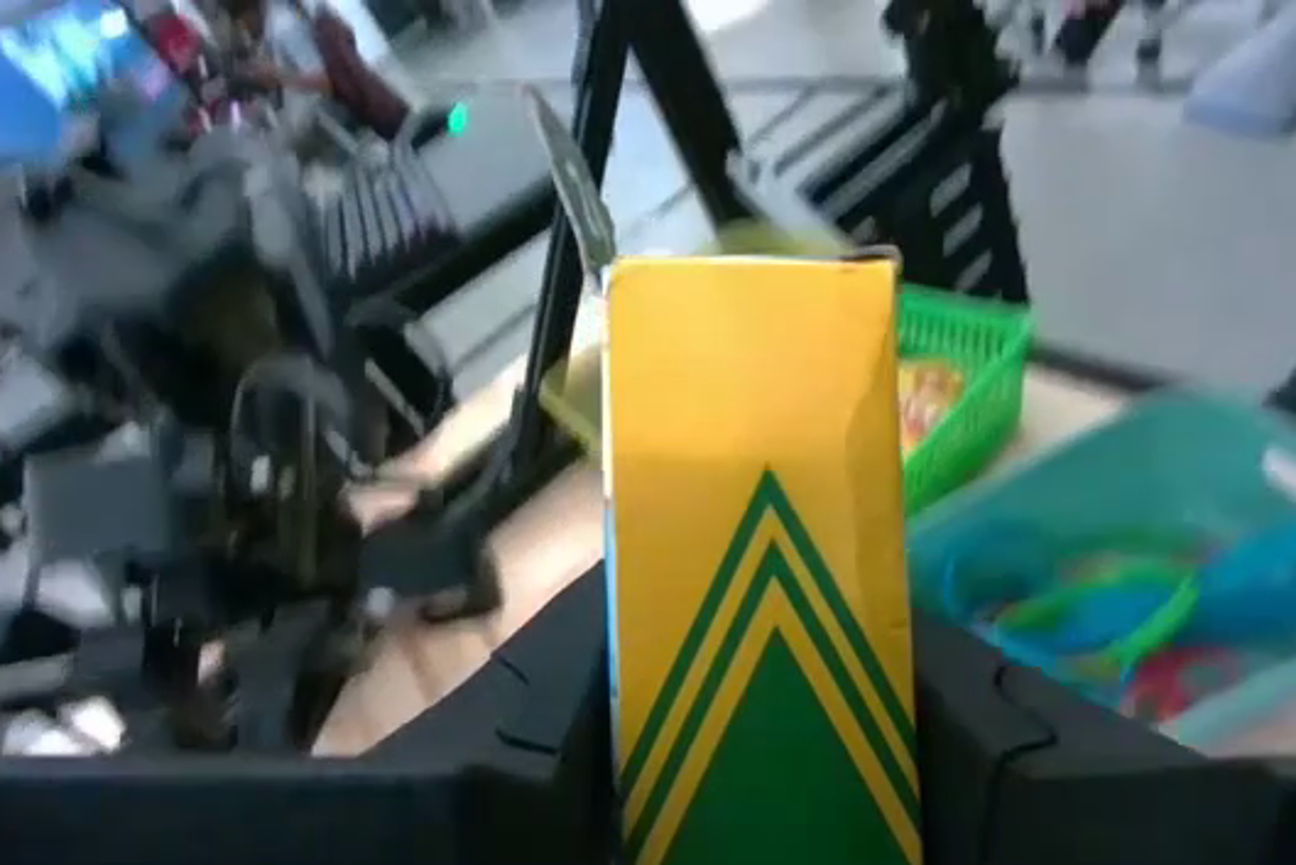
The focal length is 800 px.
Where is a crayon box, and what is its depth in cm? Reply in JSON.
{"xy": [760, 552], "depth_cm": 6.7}
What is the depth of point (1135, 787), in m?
0.046
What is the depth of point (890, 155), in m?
0.622
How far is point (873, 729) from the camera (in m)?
0.067
